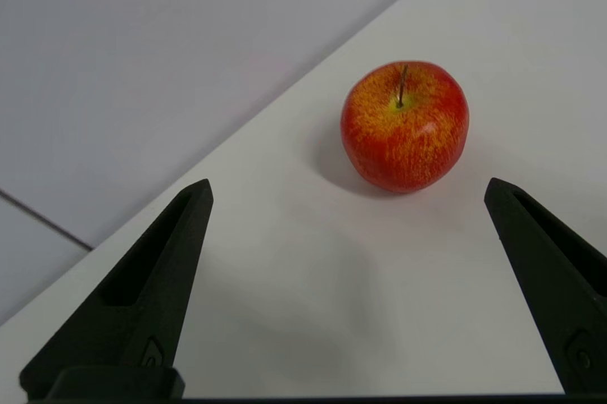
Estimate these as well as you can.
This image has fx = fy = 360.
For the apple, the width is 0.076 meters.
The estimated depth of the apple from the camera is 0.203 meters.
In this image, the depth of the white table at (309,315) is roughly 0.220 meters.
distance from the white table to the apple at (404,125) is roughly 0.125 meters
